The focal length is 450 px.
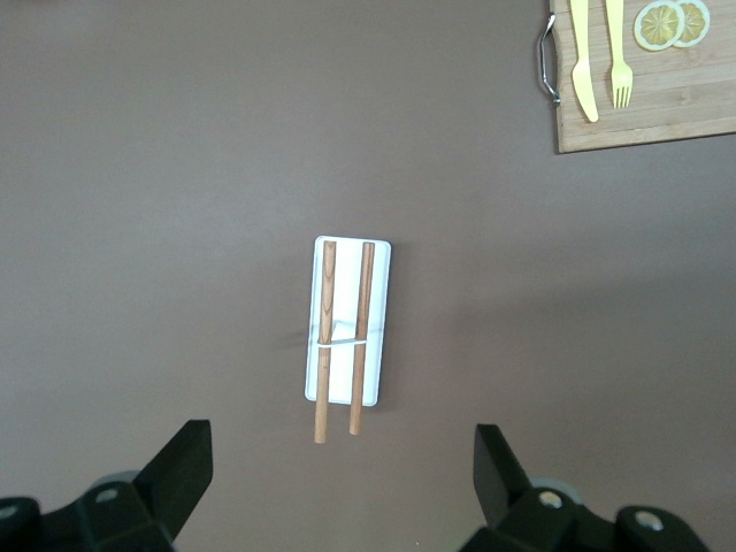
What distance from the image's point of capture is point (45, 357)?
2.169ft

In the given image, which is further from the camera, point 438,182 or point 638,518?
point 438,182

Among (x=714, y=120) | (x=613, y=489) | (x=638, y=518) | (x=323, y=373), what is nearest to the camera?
(x=638, y=518)

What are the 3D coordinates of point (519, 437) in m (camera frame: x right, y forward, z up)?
(0.216, 0.650, -0.230)

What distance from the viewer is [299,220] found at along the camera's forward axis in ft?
2.05

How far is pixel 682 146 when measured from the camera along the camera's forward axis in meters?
0.59

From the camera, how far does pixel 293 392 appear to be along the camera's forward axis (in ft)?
2.15

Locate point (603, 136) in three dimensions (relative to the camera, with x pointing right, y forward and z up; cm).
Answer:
(30.6, 58.5, 19.1)

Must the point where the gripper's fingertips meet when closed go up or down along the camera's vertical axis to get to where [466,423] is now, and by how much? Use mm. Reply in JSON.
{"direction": "down", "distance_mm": 147}

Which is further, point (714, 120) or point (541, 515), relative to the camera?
point (714, 120)

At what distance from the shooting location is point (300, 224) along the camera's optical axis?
626 millimetres

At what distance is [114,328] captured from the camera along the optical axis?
2.142ft

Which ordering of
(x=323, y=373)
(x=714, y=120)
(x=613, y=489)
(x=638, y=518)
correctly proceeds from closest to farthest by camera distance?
1. (x=638, y=518)
2. (x=323, y=373)
3. (x=714, y=120)
4. (x=613, y=489)

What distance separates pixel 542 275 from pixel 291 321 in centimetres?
36.1

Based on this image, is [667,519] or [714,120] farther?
[714,120]

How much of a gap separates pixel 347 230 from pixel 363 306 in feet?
0.45

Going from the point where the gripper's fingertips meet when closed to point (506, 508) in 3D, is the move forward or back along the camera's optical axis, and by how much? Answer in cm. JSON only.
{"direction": "back", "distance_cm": 4.5}

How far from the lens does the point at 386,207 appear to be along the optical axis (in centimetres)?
61.9

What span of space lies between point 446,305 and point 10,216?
2.098 feet

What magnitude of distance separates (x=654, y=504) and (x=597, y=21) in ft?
2.23

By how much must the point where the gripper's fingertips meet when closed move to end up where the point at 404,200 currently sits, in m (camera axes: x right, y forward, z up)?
(0.055, 0.453, 0.173)

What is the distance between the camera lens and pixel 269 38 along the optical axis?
0.60m

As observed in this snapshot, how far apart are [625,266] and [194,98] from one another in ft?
2.10

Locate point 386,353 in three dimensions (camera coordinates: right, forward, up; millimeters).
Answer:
(22, 643, -105)

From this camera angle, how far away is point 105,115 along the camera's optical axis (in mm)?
617

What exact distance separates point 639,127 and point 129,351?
2.556 feet

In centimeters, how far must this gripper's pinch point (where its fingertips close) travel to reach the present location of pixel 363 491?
56.8
